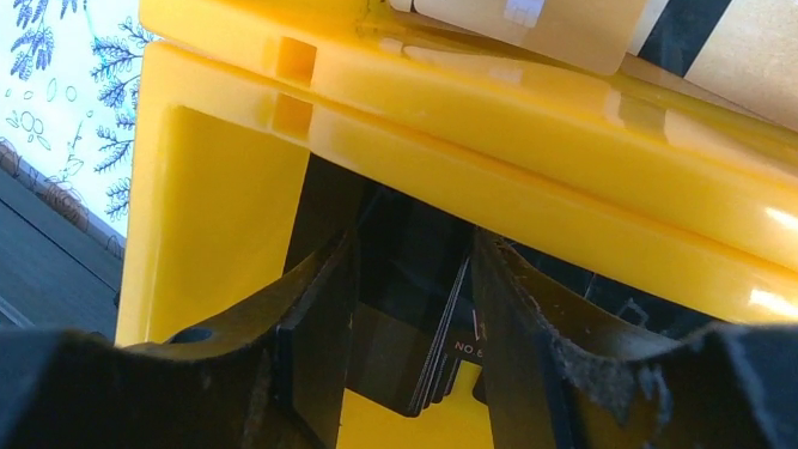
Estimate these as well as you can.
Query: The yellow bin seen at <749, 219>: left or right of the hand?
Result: Right
